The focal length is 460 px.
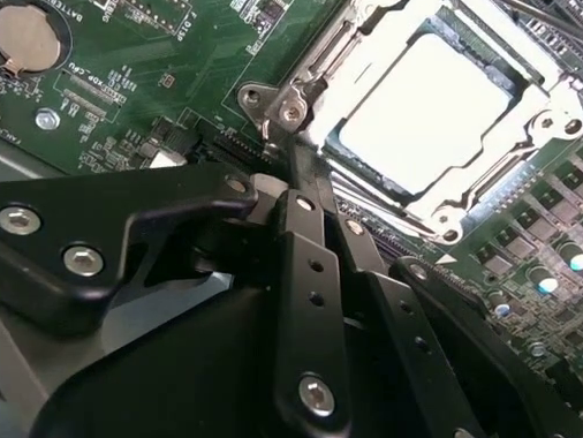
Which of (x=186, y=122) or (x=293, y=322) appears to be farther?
(x=186, y=122)

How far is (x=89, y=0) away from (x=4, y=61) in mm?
33

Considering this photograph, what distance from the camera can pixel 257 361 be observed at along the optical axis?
7.6cm

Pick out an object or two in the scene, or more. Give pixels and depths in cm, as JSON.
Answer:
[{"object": "socket", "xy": [545, 96], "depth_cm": 14.7}]

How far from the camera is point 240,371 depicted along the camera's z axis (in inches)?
2.88

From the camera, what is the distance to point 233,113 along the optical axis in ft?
0.500

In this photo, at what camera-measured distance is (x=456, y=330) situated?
4.28 inches

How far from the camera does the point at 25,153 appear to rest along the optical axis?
0.156m

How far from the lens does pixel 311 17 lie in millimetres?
137

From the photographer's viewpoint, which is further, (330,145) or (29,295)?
(330,145)

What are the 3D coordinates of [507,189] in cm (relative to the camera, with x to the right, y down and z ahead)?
(8.0, -1.1, 17.3)

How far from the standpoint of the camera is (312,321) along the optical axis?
80 millimetres

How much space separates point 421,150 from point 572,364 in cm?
15.2

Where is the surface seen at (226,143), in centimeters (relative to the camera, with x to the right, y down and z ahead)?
(-2.2, -2.6, 15.3)

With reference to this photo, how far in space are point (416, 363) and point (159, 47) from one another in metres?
0.116

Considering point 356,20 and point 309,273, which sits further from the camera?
point 356,20

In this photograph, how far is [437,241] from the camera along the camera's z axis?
0.185 m

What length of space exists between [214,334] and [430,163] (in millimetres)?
108
